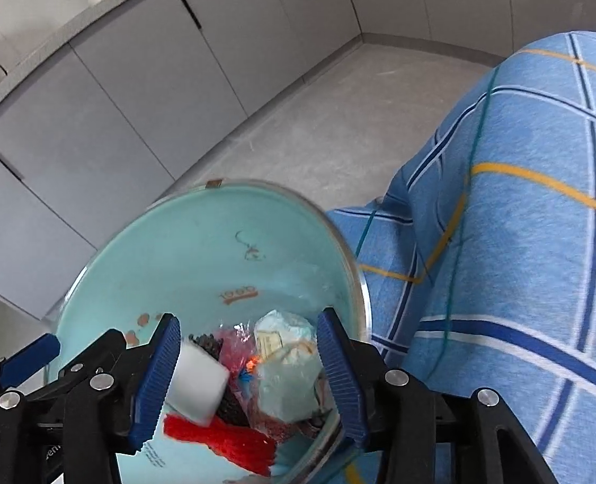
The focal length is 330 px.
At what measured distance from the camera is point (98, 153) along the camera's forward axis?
87.9 centimetres

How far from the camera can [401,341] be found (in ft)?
1.059

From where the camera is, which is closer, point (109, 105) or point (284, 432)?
point (284, 432)

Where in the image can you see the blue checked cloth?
(541, 260)

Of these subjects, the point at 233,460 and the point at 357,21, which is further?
the point at 357,21

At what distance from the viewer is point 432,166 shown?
260 mm

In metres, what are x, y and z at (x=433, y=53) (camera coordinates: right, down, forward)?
(0.687, -0.880, 1.285)

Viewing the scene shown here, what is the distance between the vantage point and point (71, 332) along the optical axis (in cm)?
19.5

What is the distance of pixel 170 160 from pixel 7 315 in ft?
4.008

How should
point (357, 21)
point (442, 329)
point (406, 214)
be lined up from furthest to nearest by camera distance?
point (357, 21), point (406, 214), point (442, 329)

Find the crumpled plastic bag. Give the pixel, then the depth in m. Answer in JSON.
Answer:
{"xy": [286, 374], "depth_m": 0.251}

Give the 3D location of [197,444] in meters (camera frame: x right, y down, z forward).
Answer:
(-0.081, 0.180, 0.239)

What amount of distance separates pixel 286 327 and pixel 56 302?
114.8 centimetres

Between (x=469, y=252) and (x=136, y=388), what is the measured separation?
0.138 metres

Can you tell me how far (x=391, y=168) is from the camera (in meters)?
0.993

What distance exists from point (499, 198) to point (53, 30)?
5.344 feet

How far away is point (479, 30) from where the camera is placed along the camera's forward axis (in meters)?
1.001

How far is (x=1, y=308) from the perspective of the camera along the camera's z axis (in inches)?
47.10

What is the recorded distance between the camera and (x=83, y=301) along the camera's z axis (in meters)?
0.208
